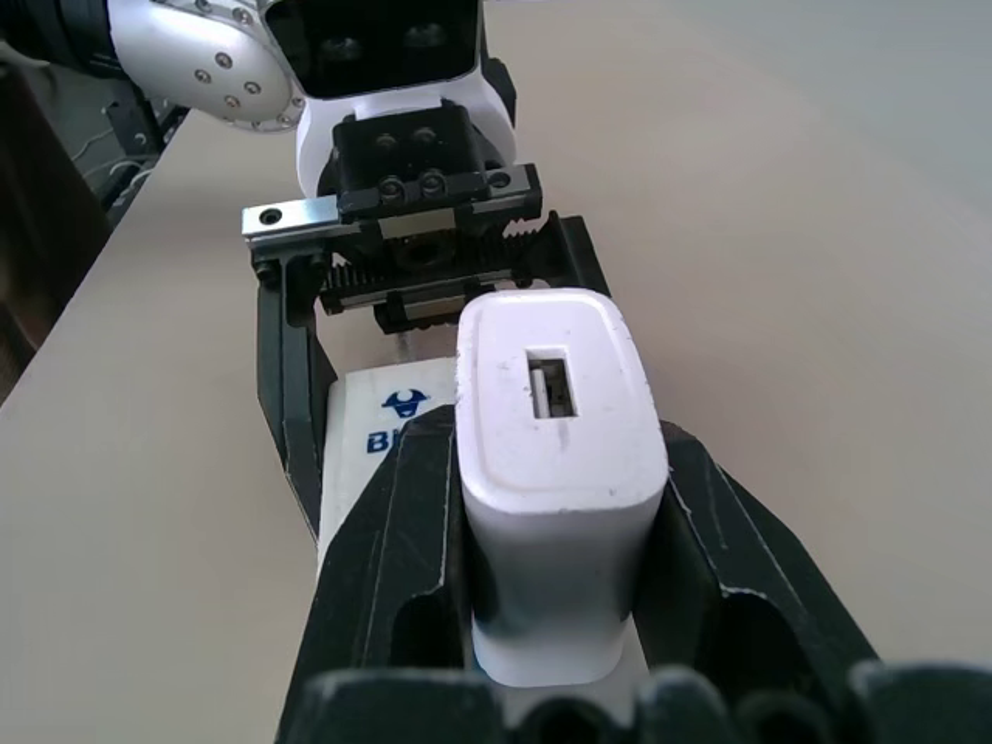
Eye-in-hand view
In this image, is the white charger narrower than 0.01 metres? No.
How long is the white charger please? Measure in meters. 0.058
